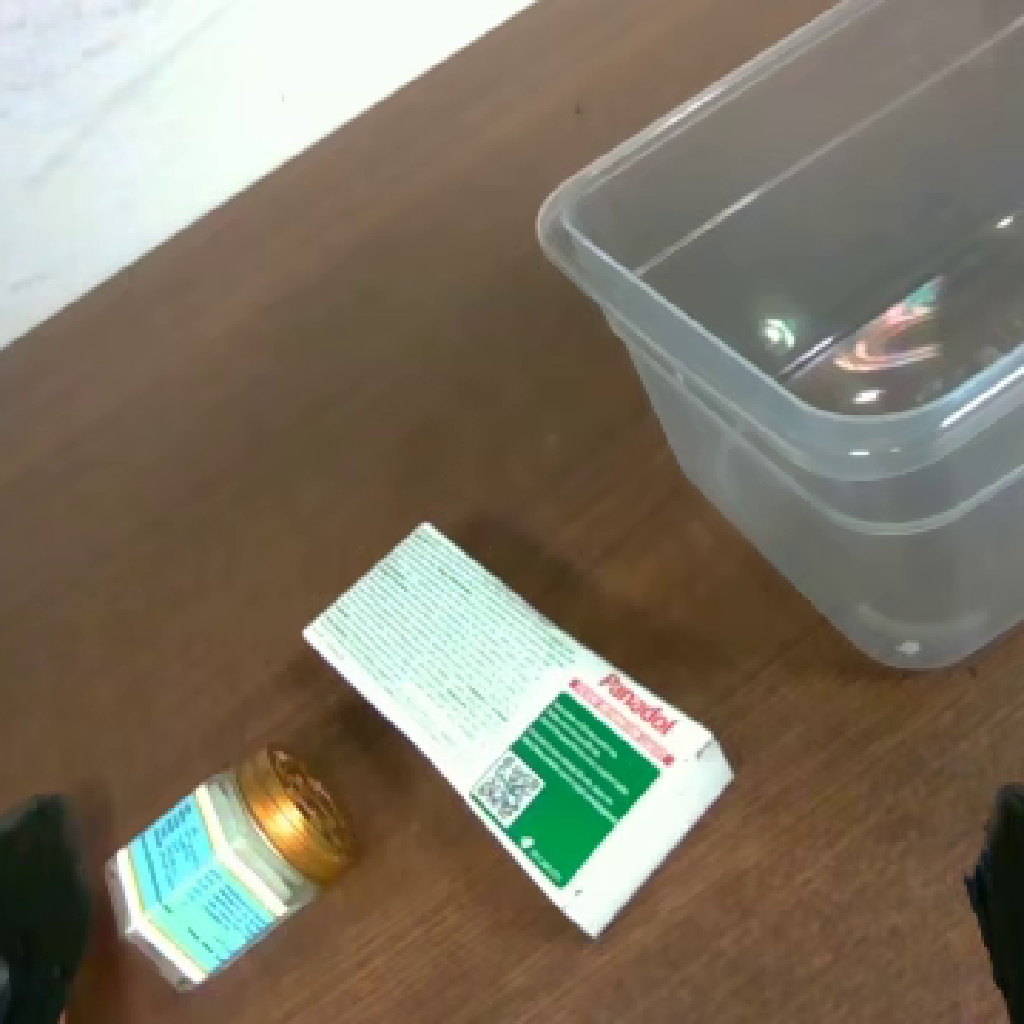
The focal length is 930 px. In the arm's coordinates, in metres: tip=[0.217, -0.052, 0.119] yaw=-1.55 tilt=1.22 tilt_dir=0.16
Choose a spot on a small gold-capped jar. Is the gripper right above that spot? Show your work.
Small gold-capped jar: pixel (243, 851)
Spot straight below the gripper: below the image
Gap right in the image ≈ -0.112 m
Gap up in the image ≈ 0.049 m
Image right, in the arm's axes = (cos(yaw), sin(yaw)) = (cos(-1.55), sin(-1.55)) = (0.021, -1.000)
Image up, in the arm's axes = (-sin(yaw), cos(yaw)) = (1.000, 0.021)
Move = gap right * image right + gap up * image up = -0.112 * (0.021, -1.000) + 0.049 * (1.000, 0.021) = (0.047, 0.113) m
Target = tip + move = (0.217, -0.052) + (0.047, 0.113) = (0.264, 0.061) m
Length of the move = sqrt(0.047^2 + 0.113^2) = 0.122 m
Lined up (within 0.02 m)? 0.122 >= 0.02, so no
